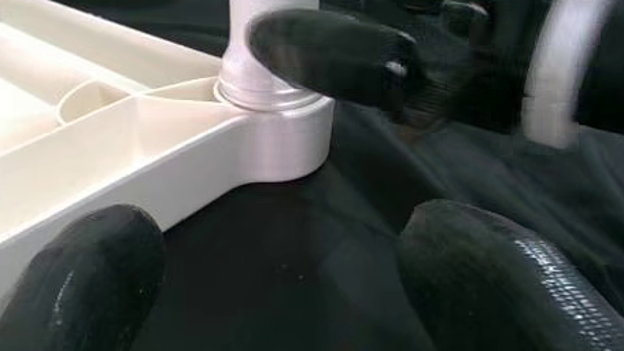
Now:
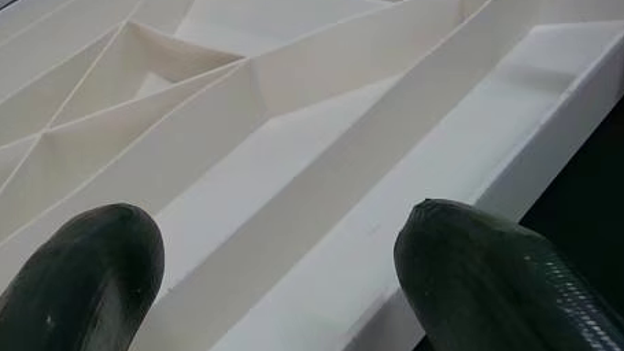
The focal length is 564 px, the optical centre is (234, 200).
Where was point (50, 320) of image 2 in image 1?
on the gripper
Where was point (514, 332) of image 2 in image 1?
on the gripper
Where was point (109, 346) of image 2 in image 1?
on the gripper
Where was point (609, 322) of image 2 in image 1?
on the gripper
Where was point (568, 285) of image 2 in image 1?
on the gripper
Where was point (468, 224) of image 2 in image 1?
on the gripper
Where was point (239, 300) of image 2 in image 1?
out of view
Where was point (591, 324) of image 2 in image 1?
on the gripper
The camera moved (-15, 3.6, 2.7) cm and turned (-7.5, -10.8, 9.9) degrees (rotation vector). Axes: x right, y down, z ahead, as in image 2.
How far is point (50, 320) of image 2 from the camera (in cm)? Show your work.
Same point in image 1: it moves with the camera, so can't triangulate
Depth ~ 6.3 cm
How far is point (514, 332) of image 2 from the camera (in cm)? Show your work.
Same point in image 1: it moves with the camera, so can't triangulate
Depth ~ 6.6 cm
